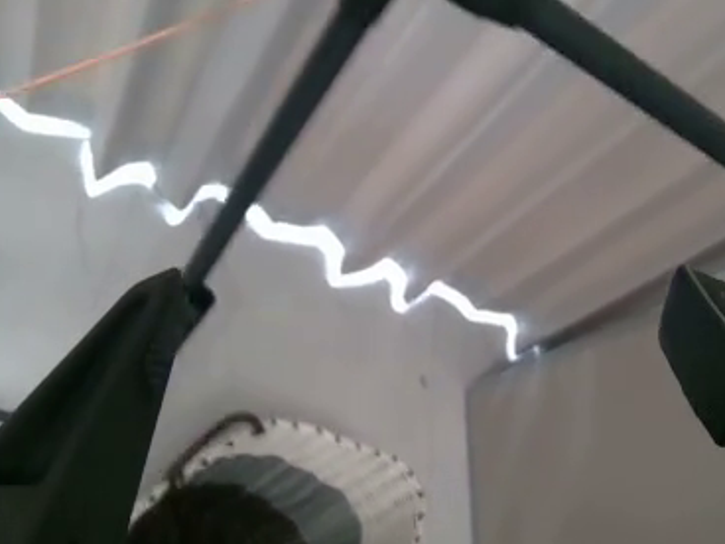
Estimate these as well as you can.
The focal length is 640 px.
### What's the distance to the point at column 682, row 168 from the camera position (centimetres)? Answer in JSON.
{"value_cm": 121.8}

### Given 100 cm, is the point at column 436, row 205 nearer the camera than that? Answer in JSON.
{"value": false}

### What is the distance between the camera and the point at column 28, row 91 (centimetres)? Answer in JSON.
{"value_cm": 130.1}

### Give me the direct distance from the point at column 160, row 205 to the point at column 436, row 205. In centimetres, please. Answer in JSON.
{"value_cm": 62.2}

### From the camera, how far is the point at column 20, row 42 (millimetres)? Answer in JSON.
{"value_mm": 1193}

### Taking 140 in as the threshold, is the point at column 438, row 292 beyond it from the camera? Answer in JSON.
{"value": false}

